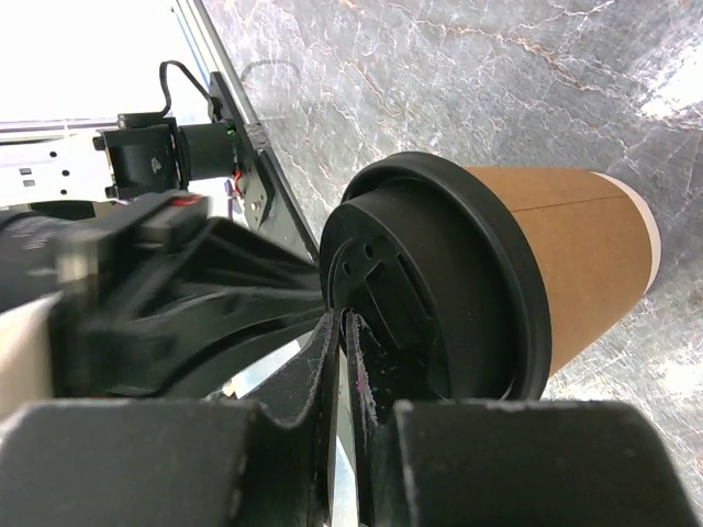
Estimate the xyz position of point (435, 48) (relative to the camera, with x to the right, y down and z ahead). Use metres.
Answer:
(0.045, -0.113, 0.223)

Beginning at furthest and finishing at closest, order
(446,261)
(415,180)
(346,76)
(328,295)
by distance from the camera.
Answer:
(346,76), (328,295), (415,180), (446,261)

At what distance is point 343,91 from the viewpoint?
1.000 ft

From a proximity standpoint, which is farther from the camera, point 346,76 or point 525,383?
point 346,76

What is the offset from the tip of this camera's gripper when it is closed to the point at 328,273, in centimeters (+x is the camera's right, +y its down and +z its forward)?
(-0.5, -1.7, 0.1)

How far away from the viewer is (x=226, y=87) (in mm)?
511

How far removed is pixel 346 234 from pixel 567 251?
61mm

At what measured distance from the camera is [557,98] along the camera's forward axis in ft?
0.57

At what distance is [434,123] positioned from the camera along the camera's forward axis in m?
0.24

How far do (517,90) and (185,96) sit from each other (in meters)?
0.62

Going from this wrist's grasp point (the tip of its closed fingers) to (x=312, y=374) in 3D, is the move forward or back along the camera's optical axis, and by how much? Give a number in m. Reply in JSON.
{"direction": "back", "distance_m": 0.056}

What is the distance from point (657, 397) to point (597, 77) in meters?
0.13

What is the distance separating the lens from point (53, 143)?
0.39m

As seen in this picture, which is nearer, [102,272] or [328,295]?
[102,272]

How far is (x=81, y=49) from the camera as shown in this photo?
647 millimetres

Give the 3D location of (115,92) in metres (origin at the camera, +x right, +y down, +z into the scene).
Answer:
(-0.402, -0.296, 0.732)

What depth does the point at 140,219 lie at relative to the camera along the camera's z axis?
0.15 m

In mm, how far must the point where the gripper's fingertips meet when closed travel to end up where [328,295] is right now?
13

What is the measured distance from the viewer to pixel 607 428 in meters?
0.03

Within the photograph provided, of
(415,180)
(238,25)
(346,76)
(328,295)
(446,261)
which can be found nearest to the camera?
(446,261)

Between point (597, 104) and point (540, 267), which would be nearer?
point (540, 267)

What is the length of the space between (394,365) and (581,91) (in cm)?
13.8

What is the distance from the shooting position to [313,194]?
0.38 meters

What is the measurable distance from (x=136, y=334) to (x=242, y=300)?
0.04 meters

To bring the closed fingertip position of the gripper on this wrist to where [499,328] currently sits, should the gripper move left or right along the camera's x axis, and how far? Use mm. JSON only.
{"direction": "right", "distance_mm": 36}

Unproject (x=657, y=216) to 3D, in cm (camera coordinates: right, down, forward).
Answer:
(11.0, -1.7, 15.3)

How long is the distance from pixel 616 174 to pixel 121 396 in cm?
18.8
